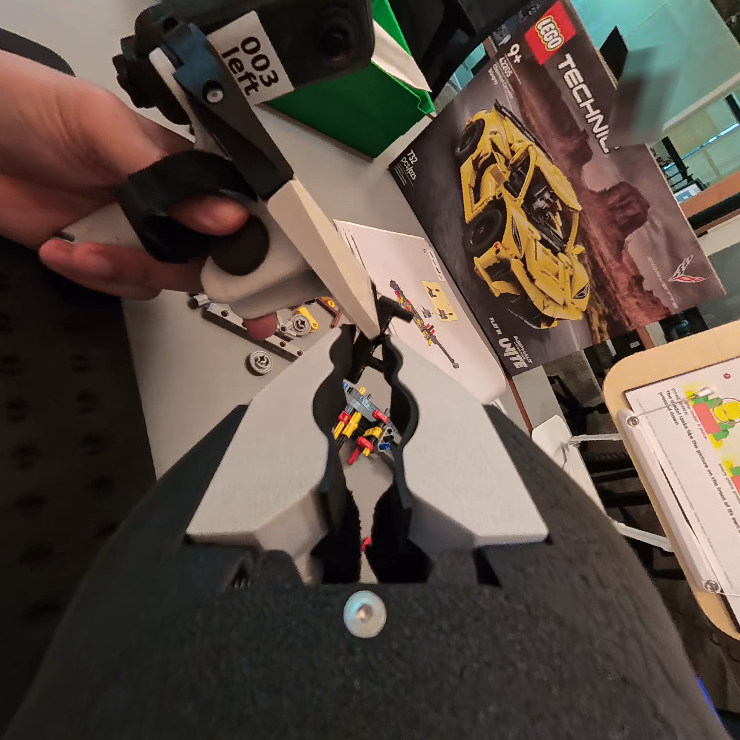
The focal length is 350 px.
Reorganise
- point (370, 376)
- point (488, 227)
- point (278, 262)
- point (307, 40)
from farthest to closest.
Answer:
point (488, 227)
point (370, 376)
point (307, 40)
point (278, 262)

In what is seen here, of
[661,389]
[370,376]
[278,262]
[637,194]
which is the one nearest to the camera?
[278,262]

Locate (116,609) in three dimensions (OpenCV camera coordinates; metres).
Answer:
(-0.039, 0.037, 0.053)

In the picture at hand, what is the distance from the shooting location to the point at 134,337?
216 millimetres

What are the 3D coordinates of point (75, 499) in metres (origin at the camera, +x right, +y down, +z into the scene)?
(-0.131, 0.058, 0.156)

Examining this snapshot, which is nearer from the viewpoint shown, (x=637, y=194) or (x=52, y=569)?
(x=52, y=569)

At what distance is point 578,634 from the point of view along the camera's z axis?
47 mm

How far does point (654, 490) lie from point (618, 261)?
28.1cm

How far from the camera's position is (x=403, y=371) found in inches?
4.29

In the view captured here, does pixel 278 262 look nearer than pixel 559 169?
Yes

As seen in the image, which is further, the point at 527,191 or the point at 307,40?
the point at 527,191

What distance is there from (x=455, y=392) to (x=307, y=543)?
55 millimetres

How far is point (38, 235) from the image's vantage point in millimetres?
163

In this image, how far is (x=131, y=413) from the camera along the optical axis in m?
0.185

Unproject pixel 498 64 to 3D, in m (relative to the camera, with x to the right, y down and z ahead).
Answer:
(0.156, -0.369, 0.427)

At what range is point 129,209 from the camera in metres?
0.126

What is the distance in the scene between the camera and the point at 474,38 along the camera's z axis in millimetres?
1051

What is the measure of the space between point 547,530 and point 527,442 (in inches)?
0.91

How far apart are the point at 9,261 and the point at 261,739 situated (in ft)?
0.756

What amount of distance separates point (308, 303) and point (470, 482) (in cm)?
27.7

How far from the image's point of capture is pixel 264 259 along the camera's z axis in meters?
0.143

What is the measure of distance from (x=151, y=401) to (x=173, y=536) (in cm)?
17.4

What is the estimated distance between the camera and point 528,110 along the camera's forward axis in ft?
1.403
